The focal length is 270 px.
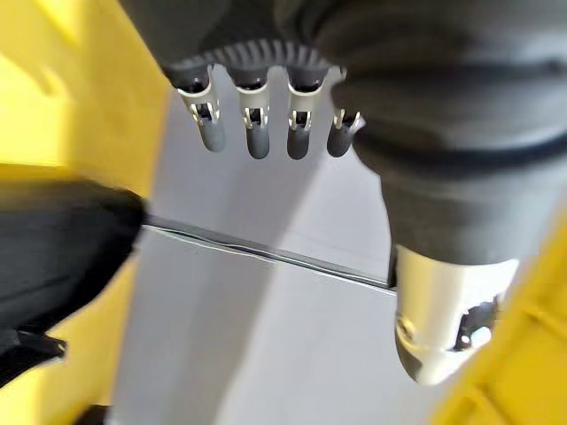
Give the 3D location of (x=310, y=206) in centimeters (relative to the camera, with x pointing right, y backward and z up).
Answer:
(5.0, -72.1, 3.6)

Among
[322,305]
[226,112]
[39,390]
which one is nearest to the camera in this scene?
[39,390]

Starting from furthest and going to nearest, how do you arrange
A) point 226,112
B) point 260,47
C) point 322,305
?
point 322,305 → point 226,112 → point 260,47

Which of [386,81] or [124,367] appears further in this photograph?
[124,367]

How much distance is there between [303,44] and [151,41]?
0.072m

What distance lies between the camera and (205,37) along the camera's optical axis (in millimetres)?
107

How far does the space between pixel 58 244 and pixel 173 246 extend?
514 mm

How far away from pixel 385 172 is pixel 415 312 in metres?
0.069

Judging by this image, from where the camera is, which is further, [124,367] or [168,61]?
[124,367]

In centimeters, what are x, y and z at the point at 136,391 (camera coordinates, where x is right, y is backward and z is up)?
(-46.4, -79.3, -51.3)

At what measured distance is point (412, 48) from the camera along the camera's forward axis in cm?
6.0

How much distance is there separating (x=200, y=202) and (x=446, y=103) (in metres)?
0.671

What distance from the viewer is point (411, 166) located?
6.6cm

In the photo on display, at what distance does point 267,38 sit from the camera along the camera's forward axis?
95 mm

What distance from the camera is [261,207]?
70.2cm

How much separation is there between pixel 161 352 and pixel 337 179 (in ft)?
2.301

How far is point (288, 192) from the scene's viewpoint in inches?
27.61

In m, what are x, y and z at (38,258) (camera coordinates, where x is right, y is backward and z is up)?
(-0.173, -0.181, -0.026)

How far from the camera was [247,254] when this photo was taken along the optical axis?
726mm

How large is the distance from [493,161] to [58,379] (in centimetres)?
43.0

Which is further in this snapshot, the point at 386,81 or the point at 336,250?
the point at 336,250

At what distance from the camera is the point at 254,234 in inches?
28.32

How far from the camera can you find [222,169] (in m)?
0.660
